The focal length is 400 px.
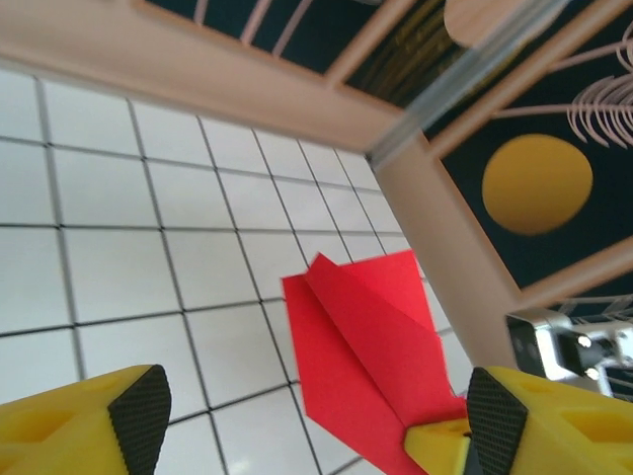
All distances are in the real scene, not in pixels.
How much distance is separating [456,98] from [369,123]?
0.183m

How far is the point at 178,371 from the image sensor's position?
372 millimetres

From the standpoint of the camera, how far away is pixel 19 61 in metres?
0.442

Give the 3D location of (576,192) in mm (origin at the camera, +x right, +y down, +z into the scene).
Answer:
(439, -75, 674)

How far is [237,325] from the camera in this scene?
0.440m

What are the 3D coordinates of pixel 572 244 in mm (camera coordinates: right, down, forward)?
(433, 12, 675)

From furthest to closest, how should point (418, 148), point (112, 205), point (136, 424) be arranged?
point (418, 148), point (112, 205), point (136, 424)

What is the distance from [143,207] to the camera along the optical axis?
1.454 ft

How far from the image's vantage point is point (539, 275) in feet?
2.325

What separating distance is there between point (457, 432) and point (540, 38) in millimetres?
746

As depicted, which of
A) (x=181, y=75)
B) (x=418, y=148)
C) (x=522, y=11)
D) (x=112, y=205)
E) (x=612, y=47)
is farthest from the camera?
(x=418, y=148)

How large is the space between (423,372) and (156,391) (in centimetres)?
19.9

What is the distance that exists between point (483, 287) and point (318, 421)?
0.605 m

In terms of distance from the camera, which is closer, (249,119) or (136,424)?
(136,424)

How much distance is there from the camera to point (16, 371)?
0.295 meters

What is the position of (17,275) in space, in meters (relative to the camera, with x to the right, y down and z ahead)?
(-0.249, 0.032, 0.329)

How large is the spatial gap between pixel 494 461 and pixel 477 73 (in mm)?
844

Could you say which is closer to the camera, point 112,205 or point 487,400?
point 487,400

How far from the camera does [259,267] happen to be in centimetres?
50.6

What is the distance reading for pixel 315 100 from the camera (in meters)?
0.716

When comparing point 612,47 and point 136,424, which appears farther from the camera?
point 612,47

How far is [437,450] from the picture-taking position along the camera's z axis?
0.236 meters

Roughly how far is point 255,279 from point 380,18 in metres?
0.440
